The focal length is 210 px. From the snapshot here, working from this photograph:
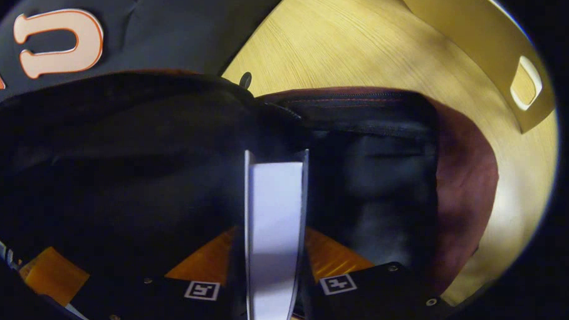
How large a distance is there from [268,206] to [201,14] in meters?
0.438

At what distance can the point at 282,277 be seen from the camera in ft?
0.352

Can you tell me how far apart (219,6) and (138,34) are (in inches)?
7.58

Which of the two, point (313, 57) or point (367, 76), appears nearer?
point (367, 76)

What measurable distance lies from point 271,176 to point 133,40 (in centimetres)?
47.1

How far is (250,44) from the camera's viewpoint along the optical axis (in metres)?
0.422

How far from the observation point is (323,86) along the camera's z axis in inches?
10.85

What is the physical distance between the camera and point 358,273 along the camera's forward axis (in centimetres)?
7.6

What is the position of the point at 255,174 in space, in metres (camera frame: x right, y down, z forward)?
(-0.016, 0.009, 0.113)

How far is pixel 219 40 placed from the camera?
38.5 centimetres

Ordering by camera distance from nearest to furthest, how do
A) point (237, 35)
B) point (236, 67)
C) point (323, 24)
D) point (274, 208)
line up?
point (274, 208), point (323, 24), point (237, 35), point (236, 67)

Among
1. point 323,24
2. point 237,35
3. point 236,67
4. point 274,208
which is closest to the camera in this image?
point 274,208

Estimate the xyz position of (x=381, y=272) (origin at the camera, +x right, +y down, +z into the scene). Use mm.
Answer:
(49, 61, 74)

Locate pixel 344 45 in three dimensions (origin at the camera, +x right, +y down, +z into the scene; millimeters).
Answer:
(94, -183, 238)

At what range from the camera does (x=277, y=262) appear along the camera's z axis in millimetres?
109

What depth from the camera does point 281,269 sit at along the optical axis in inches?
4.25

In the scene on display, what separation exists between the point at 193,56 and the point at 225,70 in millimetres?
126

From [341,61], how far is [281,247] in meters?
0.268

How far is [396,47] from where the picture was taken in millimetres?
181

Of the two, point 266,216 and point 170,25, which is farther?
point 170,25

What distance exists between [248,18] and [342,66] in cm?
29.2

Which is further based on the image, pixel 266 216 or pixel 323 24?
pixel 323 24

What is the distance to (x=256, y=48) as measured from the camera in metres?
0.405
